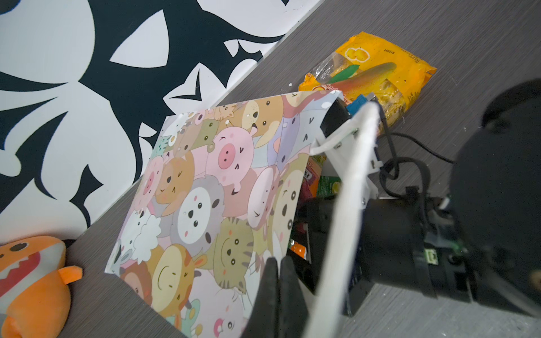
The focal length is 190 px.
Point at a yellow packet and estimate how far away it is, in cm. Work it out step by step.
Pixel: (369, 66)
Edge pixels: (326, 58), (418, 94)
Apparent size = √((418 − 326)² + (94 − 58)²) = 99 px
True size ≈ 14.0 cm
Distance = focal length × true size / apparent size = 190 × 14.0 / 99 = 26.9 cm
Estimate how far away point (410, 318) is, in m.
0.21
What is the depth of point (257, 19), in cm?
41.4
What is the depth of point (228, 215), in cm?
18.1
